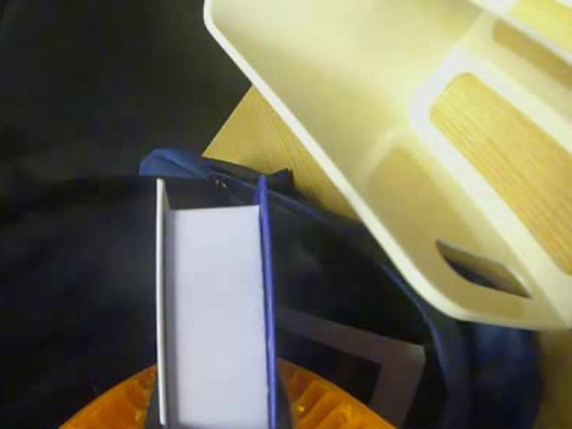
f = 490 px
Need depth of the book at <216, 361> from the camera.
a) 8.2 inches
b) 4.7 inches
b
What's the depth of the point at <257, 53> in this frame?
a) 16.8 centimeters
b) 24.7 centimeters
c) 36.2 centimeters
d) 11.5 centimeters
b
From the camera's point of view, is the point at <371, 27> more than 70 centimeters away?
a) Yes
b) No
b
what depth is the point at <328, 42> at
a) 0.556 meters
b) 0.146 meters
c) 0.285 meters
c
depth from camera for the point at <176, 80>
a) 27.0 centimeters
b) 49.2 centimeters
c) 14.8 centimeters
b
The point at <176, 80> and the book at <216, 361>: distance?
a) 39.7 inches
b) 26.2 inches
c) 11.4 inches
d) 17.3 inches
d
